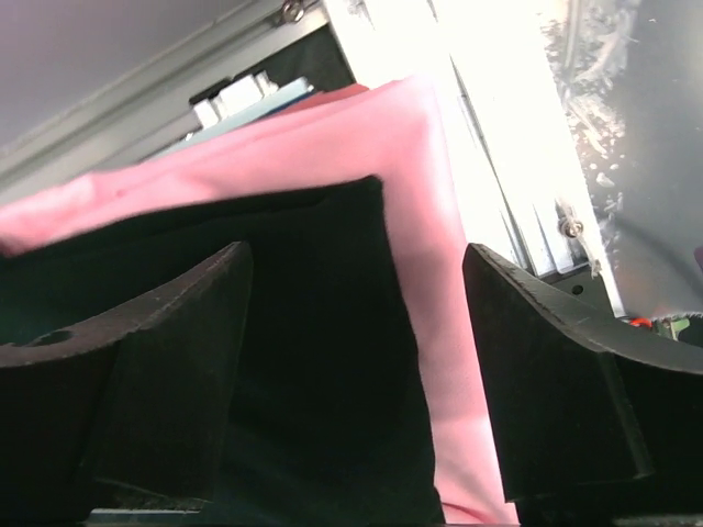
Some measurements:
- depth of the black shirt seen at x=308, y=329: 7.7 inches
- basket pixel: no basket in this image
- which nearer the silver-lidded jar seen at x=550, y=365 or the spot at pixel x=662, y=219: not in the image
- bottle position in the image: not visible
